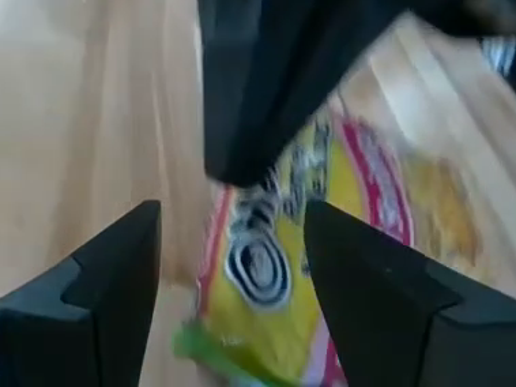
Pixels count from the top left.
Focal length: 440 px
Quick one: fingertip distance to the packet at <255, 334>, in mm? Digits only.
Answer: 27
